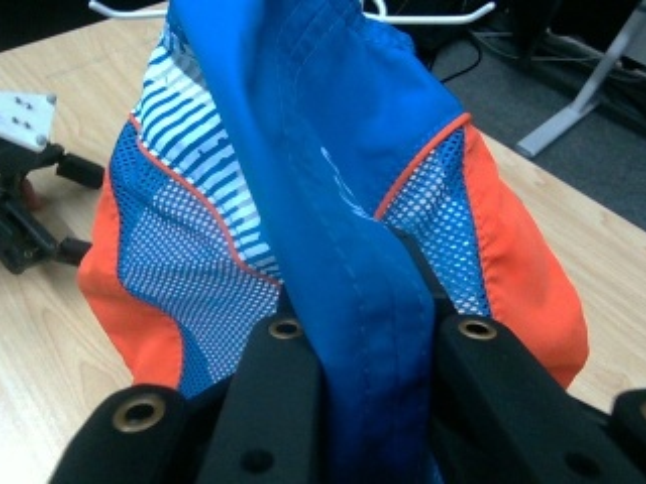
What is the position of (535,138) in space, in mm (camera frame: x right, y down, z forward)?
(723, -354, 1505)

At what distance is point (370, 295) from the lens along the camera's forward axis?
0.236 ft

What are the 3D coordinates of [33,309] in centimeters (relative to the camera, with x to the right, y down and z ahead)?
(-22.8, 5.3, 33.7)

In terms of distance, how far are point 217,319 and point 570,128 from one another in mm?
1783

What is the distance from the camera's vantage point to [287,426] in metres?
0.05

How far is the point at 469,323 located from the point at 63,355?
33.3 cm

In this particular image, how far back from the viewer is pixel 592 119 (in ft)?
5.35

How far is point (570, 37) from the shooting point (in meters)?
1.95

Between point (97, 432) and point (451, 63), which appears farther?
point (451, 63)

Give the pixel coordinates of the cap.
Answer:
(330,182)

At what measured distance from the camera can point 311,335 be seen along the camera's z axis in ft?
0.24

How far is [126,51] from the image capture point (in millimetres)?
564

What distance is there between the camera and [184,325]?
12.4 centimetres

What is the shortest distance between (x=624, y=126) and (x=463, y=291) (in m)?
1.90

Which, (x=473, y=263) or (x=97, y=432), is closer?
(x=97, y=432)

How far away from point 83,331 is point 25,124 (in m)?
0.15

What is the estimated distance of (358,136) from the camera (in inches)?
5.42

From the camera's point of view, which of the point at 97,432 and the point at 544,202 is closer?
the point at 97,432
